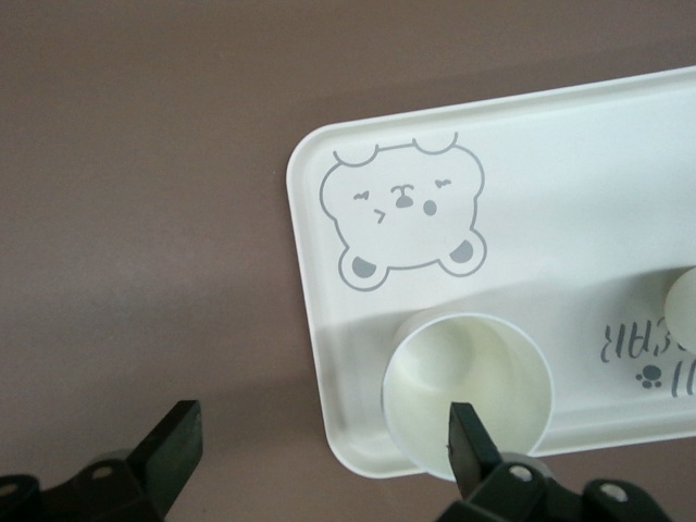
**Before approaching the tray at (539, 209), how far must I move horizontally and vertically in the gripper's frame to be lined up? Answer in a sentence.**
The alignment correction needed for the tray at (539, 209) in the gripper frame is 12.9 centimeters to the right and 8.9 centimeters up.

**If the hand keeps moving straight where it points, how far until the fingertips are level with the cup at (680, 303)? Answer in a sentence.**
In the pointing direction, the distance still to close between the jaws and the cup at (680, 303) is 9.1 centimeters.

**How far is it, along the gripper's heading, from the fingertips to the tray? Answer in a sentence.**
Moving straight along its axis, the tool tip reaches the level of the tray after 10.8 centimeters.

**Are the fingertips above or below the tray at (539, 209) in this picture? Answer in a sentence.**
The fingertips appear below the tray at (539, 209) in the picture.

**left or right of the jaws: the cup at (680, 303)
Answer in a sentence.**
Horizontally, the cup at (680, 303) is offset from the gripper to the right.

